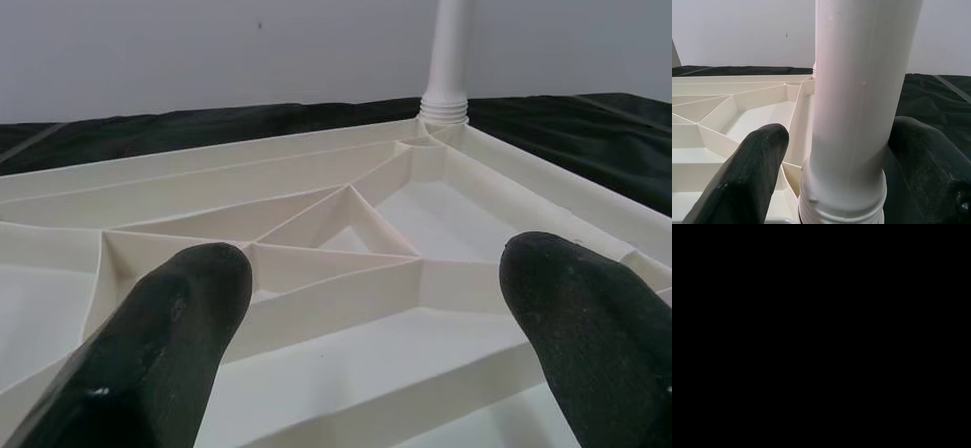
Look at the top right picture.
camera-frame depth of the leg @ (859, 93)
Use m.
approx. 0.064 metres
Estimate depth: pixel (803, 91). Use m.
approx. 0.332 metres
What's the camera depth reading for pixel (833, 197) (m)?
approx. 0.081 metres
